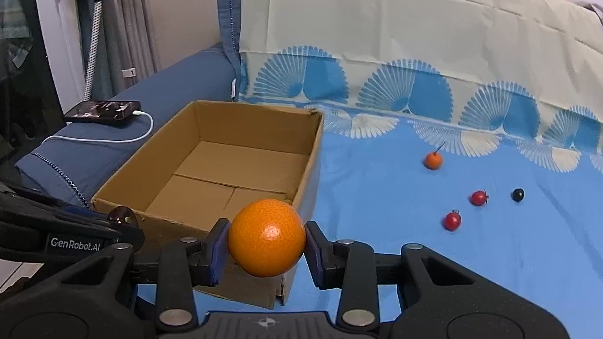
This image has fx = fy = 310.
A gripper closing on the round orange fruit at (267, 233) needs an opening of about 3.3 cm.
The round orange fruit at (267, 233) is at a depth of 12.1 cm.
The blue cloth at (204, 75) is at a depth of 78.4 cm.
